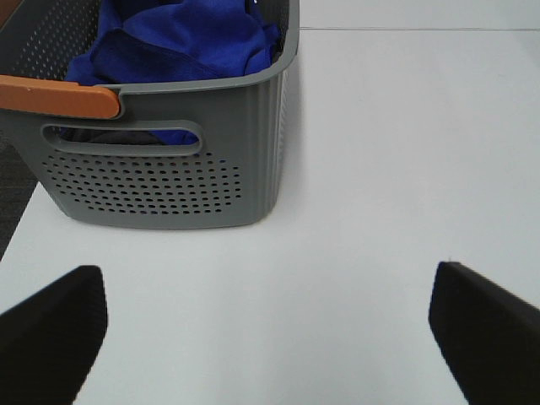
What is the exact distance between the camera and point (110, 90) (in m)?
0.28

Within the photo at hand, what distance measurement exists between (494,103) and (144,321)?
513mm

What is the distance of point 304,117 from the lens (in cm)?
54.8

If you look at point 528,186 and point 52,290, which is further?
point 528,186

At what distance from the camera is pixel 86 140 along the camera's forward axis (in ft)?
1.21

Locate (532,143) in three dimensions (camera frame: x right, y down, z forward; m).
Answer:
(0.325, -0.051, 0.516)

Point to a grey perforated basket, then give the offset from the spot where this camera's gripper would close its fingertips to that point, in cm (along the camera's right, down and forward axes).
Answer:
[161,180], offset (-9.2, -3.4, 23.8)

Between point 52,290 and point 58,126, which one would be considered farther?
point 58,126

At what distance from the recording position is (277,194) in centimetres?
45.3

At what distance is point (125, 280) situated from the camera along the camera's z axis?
393 millimetres

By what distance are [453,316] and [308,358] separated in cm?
26.2

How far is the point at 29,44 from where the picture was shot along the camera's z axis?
0.41m

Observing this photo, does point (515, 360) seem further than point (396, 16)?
No

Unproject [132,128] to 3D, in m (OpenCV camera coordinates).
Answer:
(-0.099, -0.040, 0.303)

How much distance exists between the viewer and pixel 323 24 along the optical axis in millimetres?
706

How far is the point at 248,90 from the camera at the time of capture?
0.949 feet

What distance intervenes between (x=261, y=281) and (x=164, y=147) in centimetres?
15.6

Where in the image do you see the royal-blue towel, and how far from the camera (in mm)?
(181, 43), 514 mm

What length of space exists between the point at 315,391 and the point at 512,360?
275mm
